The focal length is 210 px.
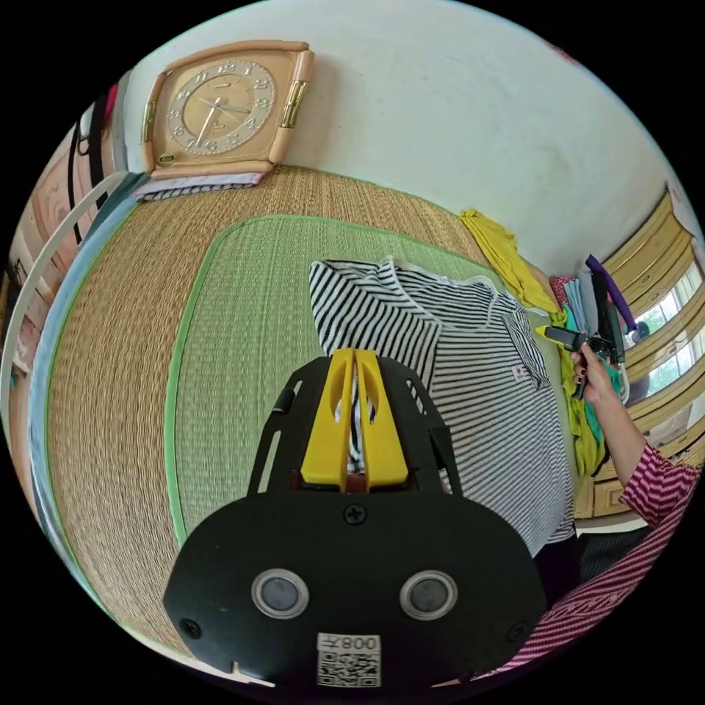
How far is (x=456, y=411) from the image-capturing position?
13.03 inches

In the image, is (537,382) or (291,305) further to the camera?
(537,382)

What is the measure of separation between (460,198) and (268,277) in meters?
0.883

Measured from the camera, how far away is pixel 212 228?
31.6 centimetres

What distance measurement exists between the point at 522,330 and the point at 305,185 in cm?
79.4

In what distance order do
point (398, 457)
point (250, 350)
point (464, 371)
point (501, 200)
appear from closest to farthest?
point (398, 457)
point (250, 350)
point (464, 371)
point (501, 200)

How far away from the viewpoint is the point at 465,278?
0.523 metres

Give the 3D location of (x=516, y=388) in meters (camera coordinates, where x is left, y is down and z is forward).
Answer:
(-0.397, 0.072, 0.417)

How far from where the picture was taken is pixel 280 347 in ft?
0.924

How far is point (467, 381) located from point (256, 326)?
0.381m

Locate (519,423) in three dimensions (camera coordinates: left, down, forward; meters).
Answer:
(-0.383, 0.149, 0.380)

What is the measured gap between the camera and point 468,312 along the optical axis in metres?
0.446

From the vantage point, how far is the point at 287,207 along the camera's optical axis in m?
0.401

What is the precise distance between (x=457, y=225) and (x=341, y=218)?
0.539 metres

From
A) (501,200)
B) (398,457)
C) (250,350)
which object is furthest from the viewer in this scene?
(501,200)

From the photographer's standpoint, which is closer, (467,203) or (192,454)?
(192,454)

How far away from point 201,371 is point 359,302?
0.858 ft

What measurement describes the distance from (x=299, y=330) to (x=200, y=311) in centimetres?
16.1

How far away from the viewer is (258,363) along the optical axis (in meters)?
0.262

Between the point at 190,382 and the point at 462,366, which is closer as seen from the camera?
the point at 190,382

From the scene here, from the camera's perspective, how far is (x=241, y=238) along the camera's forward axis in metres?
0.328

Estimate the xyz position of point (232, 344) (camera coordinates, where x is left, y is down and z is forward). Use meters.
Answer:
(0.173, -0.022, 0.258)

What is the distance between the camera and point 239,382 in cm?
24.5
